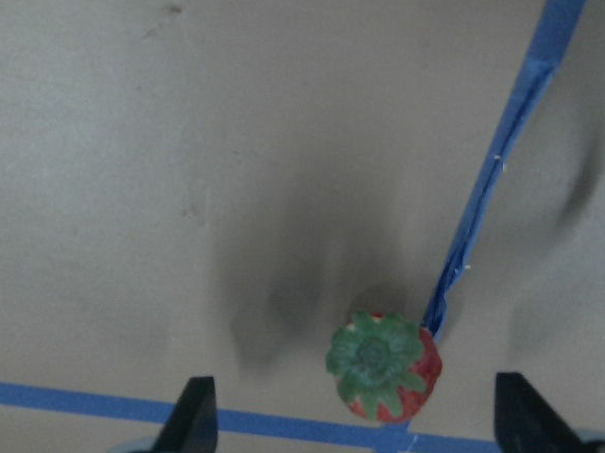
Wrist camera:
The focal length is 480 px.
Operator: Could you estimate how far the strawberry is from the camera in mm? No need to be exact. Just the number.
Robot: 130
Operator: Give me the in-plane correction for aiming the gripper at the strawberry. I need it in mm. No need to be exact. Just the number. Count left and down as positive.
Robot: [-7, -21]
